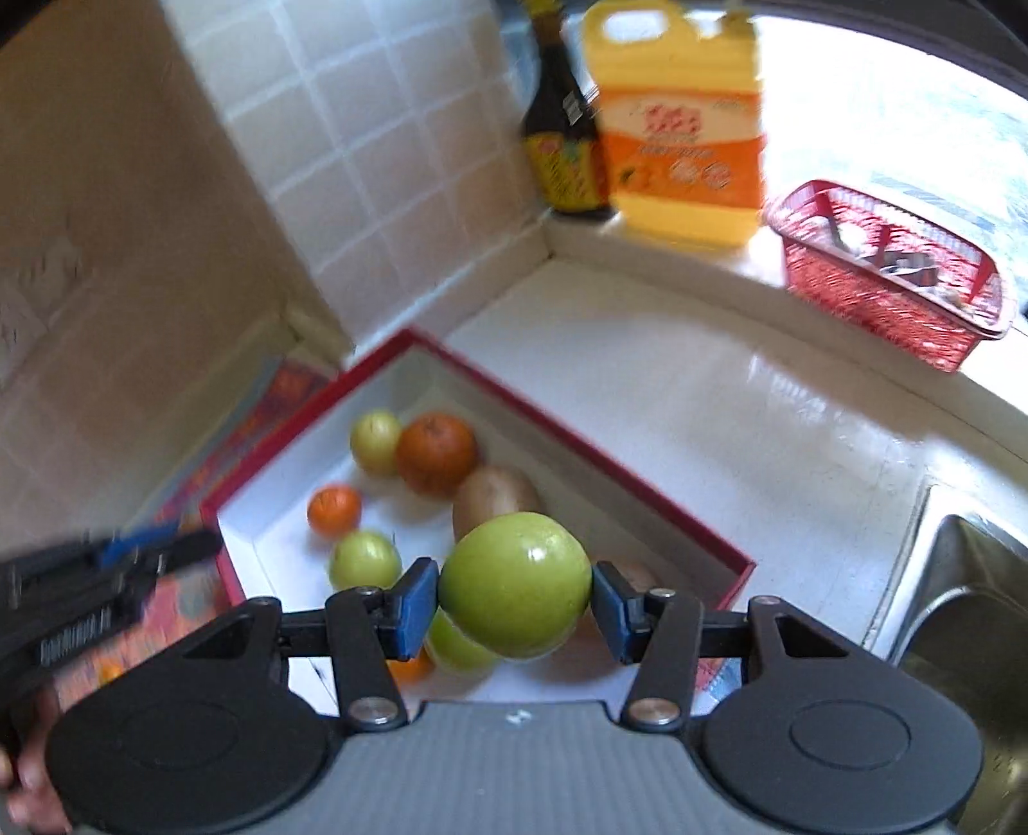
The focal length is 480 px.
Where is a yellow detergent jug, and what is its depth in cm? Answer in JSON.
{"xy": [680, 94], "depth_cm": 27.1}
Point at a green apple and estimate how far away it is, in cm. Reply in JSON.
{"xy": [455, 653], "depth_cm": 23.5}
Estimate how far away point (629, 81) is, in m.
0.284
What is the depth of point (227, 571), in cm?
27.2
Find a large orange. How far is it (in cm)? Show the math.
Location: (437, 450)
Edge pixels: (408, 486), (462, 421)
Apparent size = √((462 - 408)² + (486 - 421)²) = 85 px
Actual size ≈ 5.7 cm
Depth = focal length · actual size / apparent size = 480 · 5.7 / 85 = 32.2 cm
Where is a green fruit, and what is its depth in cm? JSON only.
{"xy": [515, 584], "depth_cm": 11.8}
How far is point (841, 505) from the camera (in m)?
0.259
